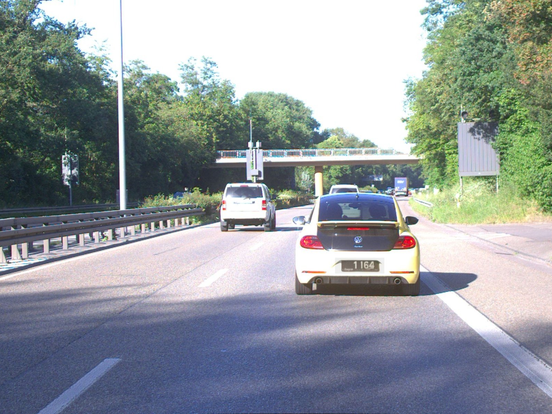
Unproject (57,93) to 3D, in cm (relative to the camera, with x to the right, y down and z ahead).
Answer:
(-1450, -747, 7869)

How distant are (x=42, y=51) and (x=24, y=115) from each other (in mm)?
4676

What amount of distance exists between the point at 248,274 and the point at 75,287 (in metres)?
3.88

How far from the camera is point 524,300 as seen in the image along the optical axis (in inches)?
664

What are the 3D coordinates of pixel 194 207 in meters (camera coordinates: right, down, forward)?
(-3.60, 0.03, 52.50)

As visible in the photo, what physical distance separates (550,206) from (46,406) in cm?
3866

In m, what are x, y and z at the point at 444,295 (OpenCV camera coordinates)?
(2.51, 1.30, 17.57)

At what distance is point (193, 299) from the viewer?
55.0 ft

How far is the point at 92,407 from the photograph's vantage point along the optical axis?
8.43 meters

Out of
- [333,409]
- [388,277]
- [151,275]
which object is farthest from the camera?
[151,275]

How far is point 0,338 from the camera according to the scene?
1229 centimetres

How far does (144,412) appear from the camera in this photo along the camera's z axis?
826 cm

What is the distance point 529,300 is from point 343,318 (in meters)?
3.65

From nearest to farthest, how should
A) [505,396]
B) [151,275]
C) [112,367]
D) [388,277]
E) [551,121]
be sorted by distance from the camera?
[505,396], [112,367], [388,277], [151,275], [551,121]

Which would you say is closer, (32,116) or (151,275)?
(151,275)

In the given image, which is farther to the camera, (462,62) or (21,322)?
(462,62)

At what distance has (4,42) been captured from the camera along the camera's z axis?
73852mm

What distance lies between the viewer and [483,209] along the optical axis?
48982 mm

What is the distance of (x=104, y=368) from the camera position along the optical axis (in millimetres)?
10274

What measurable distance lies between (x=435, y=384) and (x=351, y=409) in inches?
54.5

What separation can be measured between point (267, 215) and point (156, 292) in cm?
2364

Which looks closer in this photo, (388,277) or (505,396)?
(505,396)

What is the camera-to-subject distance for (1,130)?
255ft
